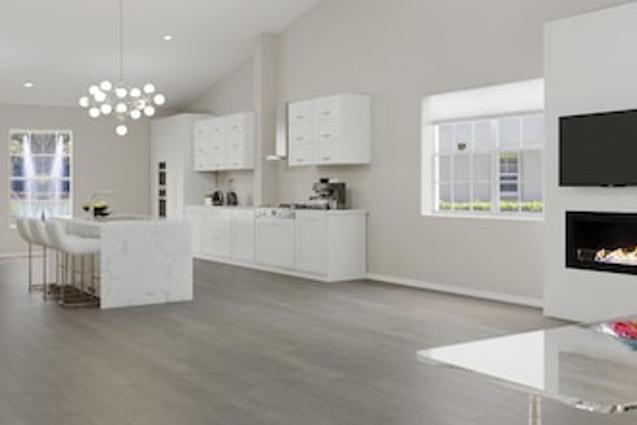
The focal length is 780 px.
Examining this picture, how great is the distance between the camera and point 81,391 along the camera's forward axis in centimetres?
441

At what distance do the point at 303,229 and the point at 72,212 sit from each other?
5.74 meters

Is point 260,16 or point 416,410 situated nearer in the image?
point 416,410

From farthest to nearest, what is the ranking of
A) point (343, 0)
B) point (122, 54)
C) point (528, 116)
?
point (122, 54) → point (343, 0) → point (528, 116)

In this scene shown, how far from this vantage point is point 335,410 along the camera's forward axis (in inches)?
154

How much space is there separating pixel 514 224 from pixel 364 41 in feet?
10.1

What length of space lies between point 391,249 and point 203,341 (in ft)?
11.1

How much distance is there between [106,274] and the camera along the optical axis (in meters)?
7.27

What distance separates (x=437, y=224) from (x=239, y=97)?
17.0ft

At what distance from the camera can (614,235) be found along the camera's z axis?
593 cm

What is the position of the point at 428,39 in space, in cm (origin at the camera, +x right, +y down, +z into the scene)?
(114, -180, 793)

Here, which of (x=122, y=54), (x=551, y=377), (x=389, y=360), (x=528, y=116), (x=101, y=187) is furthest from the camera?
(x=101, y=187)

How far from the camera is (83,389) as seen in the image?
175 inches

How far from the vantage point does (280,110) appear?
416 inches

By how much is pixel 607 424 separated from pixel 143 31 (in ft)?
27.7

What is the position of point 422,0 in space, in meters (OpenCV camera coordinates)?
(1.09, -2.22, 7.99)

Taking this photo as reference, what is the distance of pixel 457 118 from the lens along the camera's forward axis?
26.0 ft

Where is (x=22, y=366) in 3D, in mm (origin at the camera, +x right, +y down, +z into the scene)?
(-1801, 934, 5034)

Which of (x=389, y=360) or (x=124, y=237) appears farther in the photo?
(x=124, y=237)

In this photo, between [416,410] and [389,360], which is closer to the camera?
[416,410]

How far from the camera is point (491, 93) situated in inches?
290

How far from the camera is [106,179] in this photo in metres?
13.6

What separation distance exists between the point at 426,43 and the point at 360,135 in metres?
1.41
